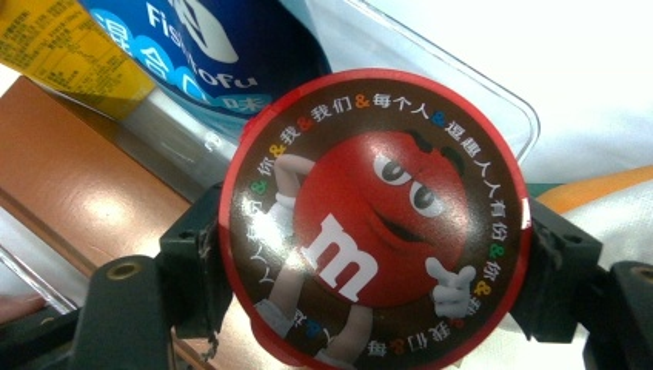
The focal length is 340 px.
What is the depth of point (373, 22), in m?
0.210
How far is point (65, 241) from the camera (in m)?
0.134
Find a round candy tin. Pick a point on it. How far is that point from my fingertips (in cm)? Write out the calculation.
Where the fingertips would meet: pixel (352, 210), depth ~ 11.2 cm
Round candy tin: pixel (375, 221), depth ~ 7.8 cm
Forward = object depth - fingertip depth = 7.8 - 11.2 = -3.4 cm
Right of the fingertips ~ 0.3 cm
Down from the fingertips ~ 0.0 cm
Distance = sqrt(forward**2 + right**2 + down**2) = sqrt((-3.4)**2 + 0.3**2 + 0.0**2) = 3.4 cm
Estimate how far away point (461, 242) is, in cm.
7.8
